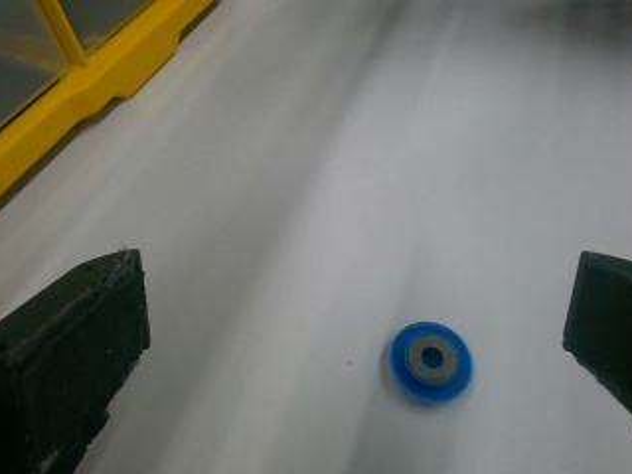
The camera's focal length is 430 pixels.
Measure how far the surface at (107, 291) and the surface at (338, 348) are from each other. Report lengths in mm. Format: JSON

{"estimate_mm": 108}

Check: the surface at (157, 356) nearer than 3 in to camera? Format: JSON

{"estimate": false}

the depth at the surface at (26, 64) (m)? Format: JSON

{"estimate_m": 0.195}

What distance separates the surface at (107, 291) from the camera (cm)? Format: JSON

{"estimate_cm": 6.9}

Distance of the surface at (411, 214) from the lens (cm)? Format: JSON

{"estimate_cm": 19.8}

